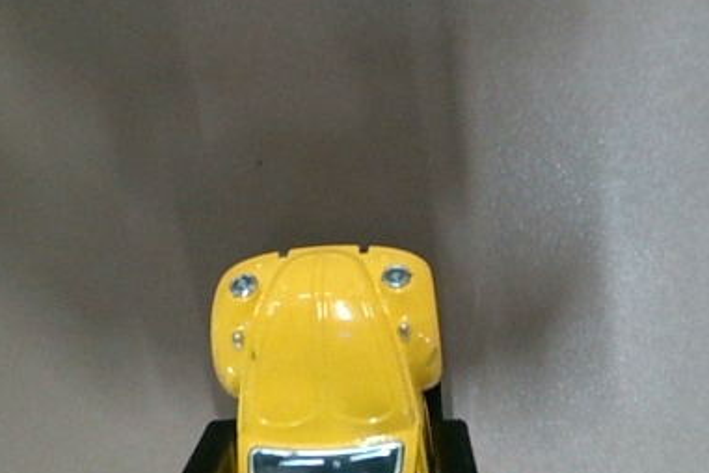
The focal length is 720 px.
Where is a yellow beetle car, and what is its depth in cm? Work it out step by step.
Pixel: (326, 332)
Opposite edges: (238, 441), (428, 439)
Apparent size = sqrt((428 - 238)^2 + (441 - 439)^2) = 190 px
Actual size: about 3.4 cm
Distance from the camera = focal length * actual size / apparent size = 720 * 3.4 / 190 = 12.9 cm
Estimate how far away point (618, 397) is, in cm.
16.0
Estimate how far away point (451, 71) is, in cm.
15.1
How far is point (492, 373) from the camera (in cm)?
16.2
